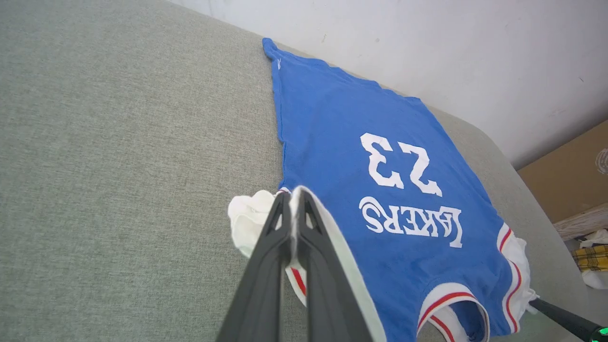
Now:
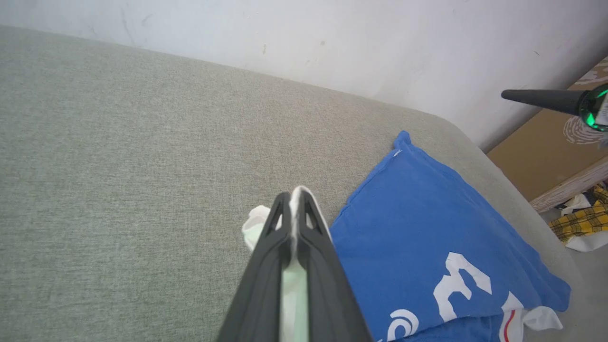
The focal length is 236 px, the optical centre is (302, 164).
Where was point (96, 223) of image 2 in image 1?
[215, 143]
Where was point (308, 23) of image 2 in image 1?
[368, 19]
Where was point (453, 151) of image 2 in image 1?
[485, 155]
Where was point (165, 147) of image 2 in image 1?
[258, 101]
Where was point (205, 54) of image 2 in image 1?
[272, 35]
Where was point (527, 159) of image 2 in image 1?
[554, 184]
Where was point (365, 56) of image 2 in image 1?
[414, 58]
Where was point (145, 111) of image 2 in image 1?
[241, 72]
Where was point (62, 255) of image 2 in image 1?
[194, 160]
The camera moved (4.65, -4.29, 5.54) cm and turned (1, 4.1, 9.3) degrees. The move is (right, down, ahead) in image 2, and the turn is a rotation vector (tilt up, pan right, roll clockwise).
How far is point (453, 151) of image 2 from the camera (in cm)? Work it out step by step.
In image 1: (485, 155)
Lens distortion: small
Without the rotation = (485, 155) rotated by (-1, -4.1, -9.3) degrees = (456, 133)
Shift in y = 133 - 151 = -18 px
Pixels from centre = 133 - 164 = -31 px
Depth = (focal length * move down - pixels from centre * move ahead) / shift = (236 * (-4.29) - (-31) * 5.54) / (-18) = (-1012.44 - (-171.74)) / (-18) = -840.7 / (-18) = 46.7 cm
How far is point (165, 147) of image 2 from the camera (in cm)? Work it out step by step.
In image 1: (258, 101)
Lens distortion: small
Without the rotation = (258, 101) rotated by (-1, -4.1, -9.3) degrees = (231, 114)
Shift in x = 231 - 165 = 66 px
Pixels from centre = 231 - 302 = -71 px
Depth = (focal length * move right - pixels from centre * move ahead) / shift = (236 * 4.65 - (-71) * 5.54) / 66 = (1097.4 - (-393.34)) / 66 = 1490.74 / 66 = 22.6 cm
